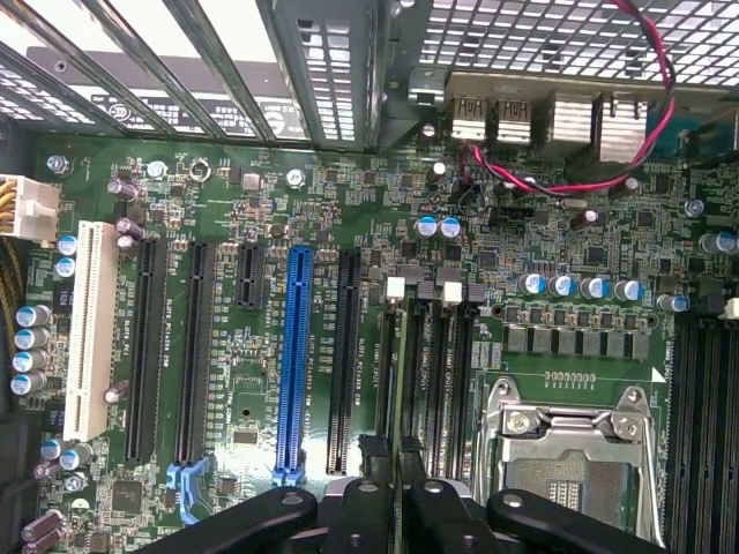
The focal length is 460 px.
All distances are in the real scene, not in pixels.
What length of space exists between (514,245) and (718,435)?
4.65 inches

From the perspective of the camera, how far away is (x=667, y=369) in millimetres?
191

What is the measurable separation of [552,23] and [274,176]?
11.5 cm

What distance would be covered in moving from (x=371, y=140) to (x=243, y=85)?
5.6 cm

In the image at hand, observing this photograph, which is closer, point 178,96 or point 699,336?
point 178,96

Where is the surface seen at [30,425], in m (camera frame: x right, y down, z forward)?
(-0.135, 0.057, 0.179)

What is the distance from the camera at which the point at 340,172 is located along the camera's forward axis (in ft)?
0.63

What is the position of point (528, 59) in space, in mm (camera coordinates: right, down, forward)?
(52, -73, 147)

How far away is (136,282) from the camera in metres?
0.19

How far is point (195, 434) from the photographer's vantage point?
18.7 cm

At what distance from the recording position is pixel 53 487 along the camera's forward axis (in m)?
0.19

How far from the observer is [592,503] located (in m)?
0.19

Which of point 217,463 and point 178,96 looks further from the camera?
point 217,463

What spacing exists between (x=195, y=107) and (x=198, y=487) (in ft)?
0.49

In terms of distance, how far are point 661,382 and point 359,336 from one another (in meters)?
0.13

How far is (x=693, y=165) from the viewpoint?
0.19 meters

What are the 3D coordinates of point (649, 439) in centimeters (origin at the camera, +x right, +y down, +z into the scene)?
(11.8, 6.6, 18.9)

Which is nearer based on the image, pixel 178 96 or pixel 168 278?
pixel 178 96

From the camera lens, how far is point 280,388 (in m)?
0.18

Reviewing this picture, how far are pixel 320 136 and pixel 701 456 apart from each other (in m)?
0.21

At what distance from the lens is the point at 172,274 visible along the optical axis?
0.620 feet
